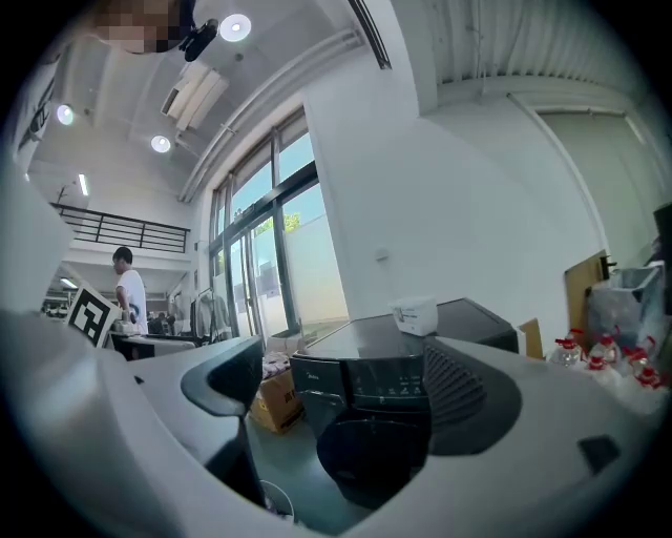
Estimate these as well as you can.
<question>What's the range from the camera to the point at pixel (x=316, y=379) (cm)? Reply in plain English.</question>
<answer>The camera depth at the point at pixel (x=316, y=379) is 37.9 cm.</answer>
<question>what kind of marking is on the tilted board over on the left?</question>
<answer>a blocky black and white square marker</answer>
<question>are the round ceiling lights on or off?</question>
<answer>on</answer>
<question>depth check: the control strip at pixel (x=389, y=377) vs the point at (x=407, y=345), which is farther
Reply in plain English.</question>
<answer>Between the control strip at pixel (x=389, y=377) and the point at (x=407, y=345), the one lying at greater depth is the point at (x=407, y=345).</answer>
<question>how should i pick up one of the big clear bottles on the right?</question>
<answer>lift it by the red handle at the top</answer>
